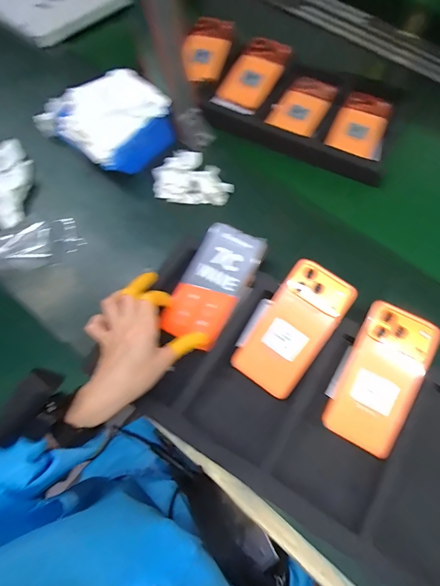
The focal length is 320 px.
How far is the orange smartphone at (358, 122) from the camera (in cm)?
55.1
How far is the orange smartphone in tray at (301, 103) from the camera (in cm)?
56.4
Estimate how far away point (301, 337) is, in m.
0.385
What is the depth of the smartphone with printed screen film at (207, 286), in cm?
40.5
